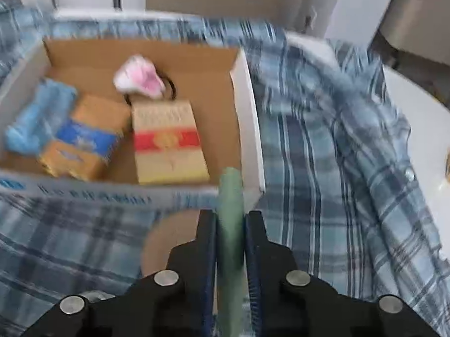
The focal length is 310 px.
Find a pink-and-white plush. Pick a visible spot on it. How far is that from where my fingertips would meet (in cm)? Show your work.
Where the fingertips would meet: pixel (227, 225), depth ≈ 12.9 cm
Pink-and-white plush: pixel (140, 74), depth ≈ 29.6 cm
Ahead = object depth − fingertip depth = 29.6 − 12.9 = 16.7 cm
Right of the fingertips ≈ -8.7 cm
Down from the fingertips ≈ -10.4 cm
Straight-line distance = √(ahead² + right² + down²) = √(16.7² + (-8.7)² + (-10.4)²) = 21.5 cm
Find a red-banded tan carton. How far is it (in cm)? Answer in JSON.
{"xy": [167, 142], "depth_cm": 25.1}
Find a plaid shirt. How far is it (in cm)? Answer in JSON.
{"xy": [326, 157], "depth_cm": 29.4}
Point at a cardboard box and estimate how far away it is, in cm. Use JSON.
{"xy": [249, 127], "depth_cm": 27.0}
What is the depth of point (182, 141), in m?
0.25
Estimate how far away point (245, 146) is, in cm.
27.4
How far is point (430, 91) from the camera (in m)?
1.87
